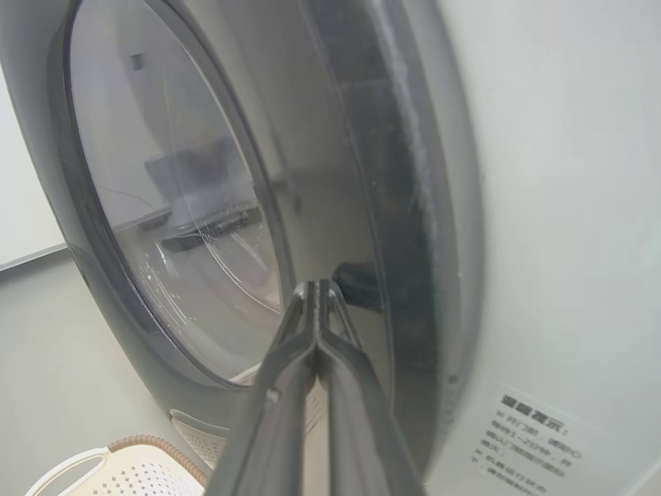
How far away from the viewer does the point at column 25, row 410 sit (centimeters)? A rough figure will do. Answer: Around 60 centimeters.
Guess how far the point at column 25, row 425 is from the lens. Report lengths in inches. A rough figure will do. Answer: Maybe 23 inches.
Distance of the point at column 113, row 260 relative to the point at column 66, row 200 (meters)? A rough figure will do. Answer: Roughly 0.07 meters.
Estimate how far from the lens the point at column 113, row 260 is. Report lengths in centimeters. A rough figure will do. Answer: It's 35 centimeters away.
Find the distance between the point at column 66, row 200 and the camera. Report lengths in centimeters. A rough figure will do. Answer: 32 centimeters.
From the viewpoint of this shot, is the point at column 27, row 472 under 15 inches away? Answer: Nope.
